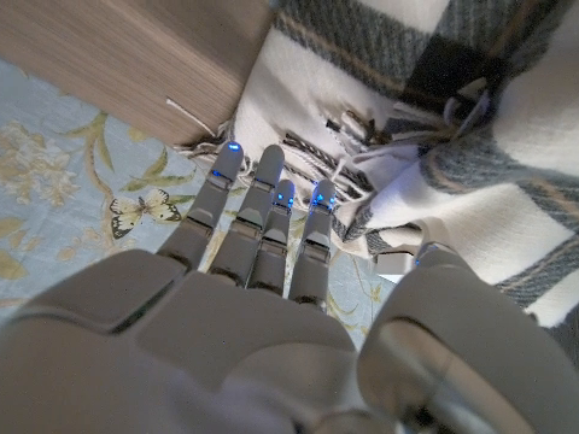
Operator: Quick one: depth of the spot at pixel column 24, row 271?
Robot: 28.0 centimeters
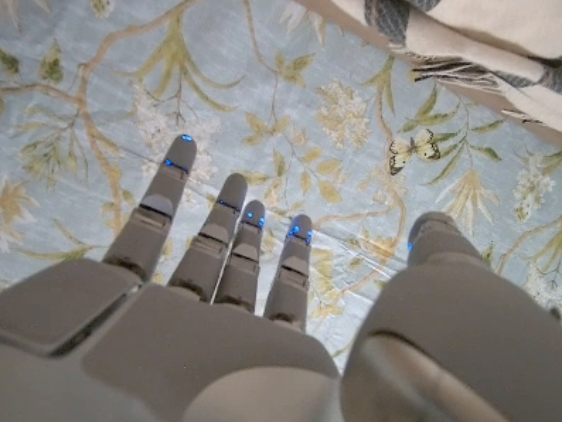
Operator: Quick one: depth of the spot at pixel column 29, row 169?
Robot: 38.2 centimeters
